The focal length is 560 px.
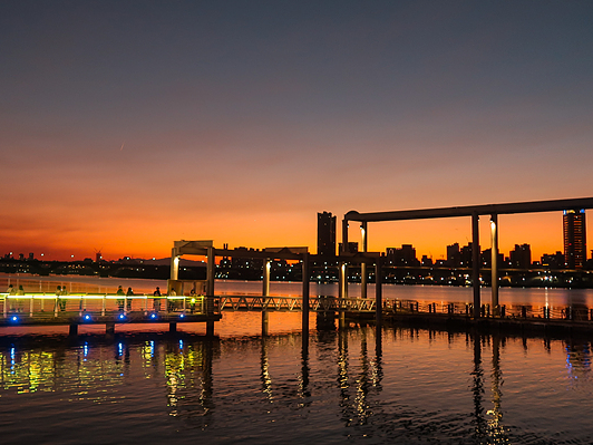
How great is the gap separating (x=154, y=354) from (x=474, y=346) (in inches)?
852

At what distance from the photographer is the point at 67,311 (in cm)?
3446

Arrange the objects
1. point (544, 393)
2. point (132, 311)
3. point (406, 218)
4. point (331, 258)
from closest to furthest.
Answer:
point (544, 393) < point (132, 311) < point (331, 258) < point (406, 218)

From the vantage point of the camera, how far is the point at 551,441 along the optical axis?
1744 cm

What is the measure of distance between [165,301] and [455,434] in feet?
88.5

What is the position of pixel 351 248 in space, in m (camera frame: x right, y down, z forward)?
(4.56, 2.24, 49.00)

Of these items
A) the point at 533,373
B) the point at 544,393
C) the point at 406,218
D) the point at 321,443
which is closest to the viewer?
the point at 321,443

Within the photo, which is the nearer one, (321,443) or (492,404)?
(321,443)

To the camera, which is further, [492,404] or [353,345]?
[353,345]

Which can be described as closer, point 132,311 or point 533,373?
point 533,373

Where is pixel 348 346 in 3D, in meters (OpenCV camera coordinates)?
(3.36, 8.39, 38.71)

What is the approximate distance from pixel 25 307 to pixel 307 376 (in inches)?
775

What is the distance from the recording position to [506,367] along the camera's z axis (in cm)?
3122

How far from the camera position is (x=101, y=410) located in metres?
17.8

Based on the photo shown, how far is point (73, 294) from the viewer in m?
34.6

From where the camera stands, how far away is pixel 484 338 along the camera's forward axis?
44396 mm

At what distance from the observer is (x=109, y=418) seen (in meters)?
16.9

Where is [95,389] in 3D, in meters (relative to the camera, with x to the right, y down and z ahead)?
(-7.76, 6.47, 20.90)

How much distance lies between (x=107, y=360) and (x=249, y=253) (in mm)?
18992

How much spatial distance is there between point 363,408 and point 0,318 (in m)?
22.5

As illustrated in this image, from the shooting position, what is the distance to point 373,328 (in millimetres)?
51400

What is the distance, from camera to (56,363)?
86.5 ft

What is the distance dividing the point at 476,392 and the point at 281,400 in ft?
28.5
